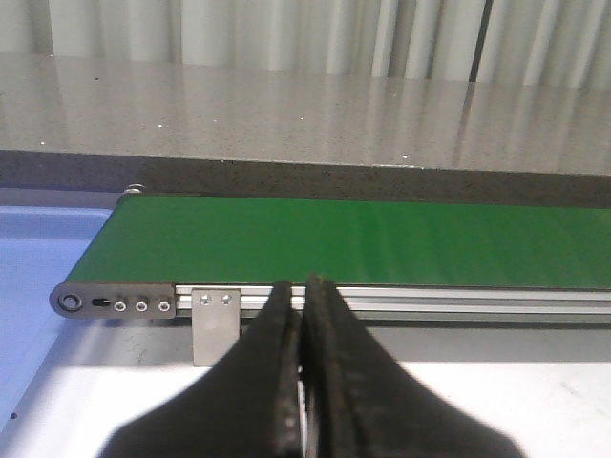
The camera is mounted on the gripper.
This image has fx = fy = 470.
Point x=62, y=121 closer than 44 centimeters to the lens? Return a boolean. False
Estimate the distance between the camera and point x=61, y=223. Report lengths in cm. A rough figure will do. 50 centimeters.
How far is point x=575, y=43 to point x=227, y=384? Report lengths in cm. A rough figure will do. 132 centimeters.
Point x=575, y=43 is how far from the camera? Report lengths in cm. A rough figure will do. 113 centimeters.
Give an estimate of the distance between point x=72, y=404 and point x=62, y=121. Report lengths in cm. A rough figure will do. 38 centimeters.
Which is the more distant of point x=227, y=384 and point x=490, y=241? Point x=490, y=241.
